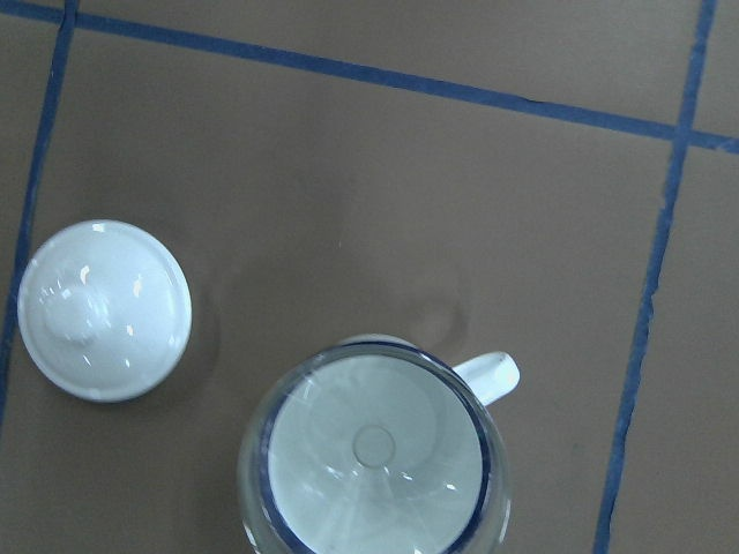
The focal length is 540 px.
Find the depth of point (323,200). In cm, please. 36.2
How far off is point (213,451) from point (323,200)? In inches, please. 7.2
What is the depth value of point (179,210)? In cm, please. 36.1
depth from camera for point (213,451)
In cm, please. 35.6
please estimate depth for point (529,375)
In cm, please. 36.0
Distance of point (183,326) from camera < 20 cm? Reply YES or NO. NO
